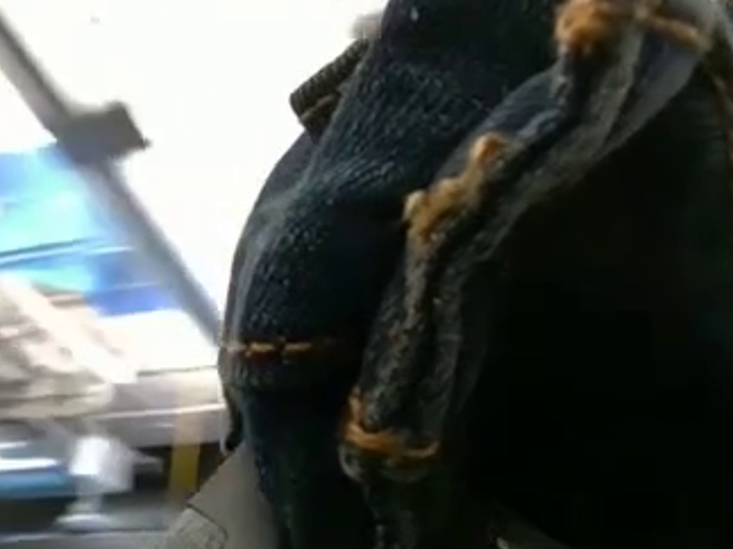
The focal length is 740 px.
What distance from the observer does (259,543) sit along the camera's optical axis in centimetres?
6.5

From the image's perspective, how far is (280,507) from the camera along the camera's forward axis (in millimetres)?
72

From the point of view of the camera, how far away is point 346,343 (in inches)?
2.89

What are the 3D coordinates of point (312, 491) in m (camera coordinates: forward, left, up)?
(0.073, 0.006, -0.022)

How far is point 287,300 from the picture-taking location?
73 millimetres

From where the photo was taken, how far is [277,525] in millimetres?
70

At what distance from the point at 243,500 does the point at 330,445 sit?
0.036 feet

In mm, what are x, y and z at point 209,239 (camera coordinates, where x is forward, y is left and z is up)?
(1587, 346, 76)

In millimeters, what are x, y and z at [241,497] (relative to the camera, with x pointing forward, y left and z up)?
(75, 13, -23)

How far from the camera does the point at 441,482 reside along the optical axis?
72 millimetres

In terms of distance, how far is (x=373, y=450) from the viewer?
6.9cm

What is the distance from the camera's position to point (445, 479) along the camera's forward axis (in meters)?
0.072

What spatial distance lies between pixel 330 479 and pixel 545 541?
0.068ft

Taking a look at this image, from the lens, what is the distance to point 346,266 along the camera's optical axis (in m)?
0.073

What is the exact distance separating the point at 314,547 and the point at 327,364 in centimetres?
1.8
